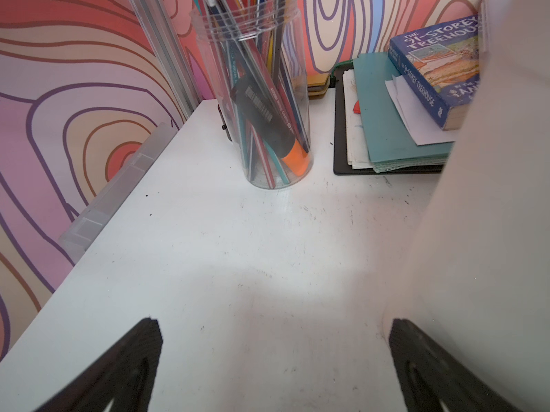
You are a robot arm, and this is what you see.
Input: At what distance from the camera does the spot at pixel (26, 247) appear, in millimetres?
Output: around 249 mm
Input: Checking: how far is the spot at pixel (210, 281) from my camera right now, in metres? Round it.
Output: around 0.20 m
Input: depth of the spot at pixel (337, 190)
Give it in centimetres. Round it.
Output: around 23 cm
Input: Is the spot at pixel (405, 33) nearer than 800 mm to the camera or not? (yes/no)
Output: yes
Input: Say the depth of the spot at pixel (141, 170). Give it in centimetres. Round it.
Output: around 32 cm
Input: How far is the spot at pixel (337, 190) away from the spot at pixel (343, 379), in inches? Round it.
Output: around 6 in
